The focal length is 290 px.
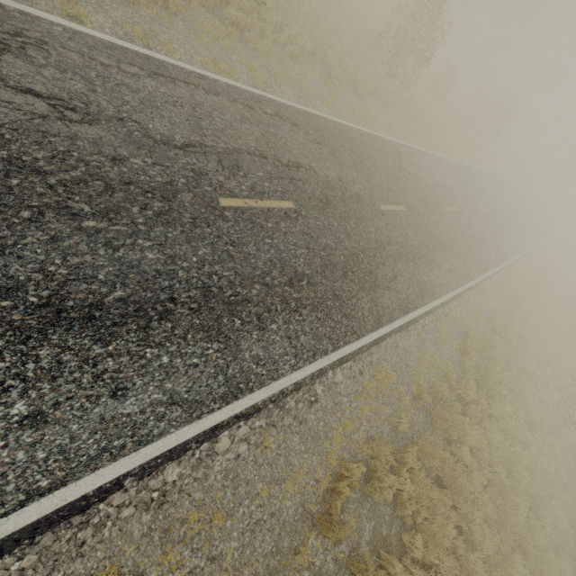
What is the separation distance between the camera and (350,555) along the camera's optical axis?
501 centimetres

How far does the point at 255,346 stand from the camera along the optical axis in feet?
16.6

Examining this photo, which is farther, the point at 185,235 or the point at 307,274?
the point at 307,274

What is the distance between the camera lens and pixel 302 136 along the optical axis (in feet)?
27.5

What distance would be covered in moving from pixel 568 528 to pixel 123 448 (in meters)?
14.1

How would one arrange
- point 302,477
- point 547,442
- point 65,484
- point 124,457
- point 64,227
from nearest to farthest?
1. point 65,484
2. point 124,457
3. point 64,227
4. point 302,477
5. point 547,442

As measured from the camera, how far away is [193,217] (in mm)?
5125

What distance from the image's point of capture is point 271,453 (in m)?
4.78

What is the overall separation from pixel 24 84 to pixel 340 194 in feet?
22.4

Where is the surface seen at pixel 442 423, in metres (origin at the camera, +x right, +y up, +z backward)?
(3.95, -3.47, -7.37)

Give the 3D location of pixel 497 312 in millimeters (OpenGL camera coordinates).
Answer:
(9882, -1169, -13602)

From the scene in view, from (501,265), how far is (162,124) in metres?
18.4

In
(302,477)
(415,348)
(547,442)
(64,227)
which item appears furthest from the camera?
(547,442)

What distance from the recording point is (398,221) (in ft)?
33.0

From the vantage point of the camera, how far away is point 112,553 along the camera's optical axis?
3.28 m

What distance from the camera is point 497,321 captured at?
12508 mm

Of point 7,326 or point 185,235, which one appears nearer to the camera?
point 7,326

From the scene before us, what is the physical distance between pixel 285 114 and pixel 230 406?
7868 millimetres

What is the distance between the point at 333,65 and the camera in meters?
11.6

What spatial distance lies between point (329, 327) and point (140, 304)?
12.5ft

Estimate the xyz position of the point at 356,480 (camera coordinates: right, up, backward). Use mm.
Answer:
(1343, -3748, -5617)

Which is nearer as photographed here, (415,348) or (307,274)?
(307,274)

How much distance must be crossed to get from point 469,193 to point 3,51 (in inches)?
787
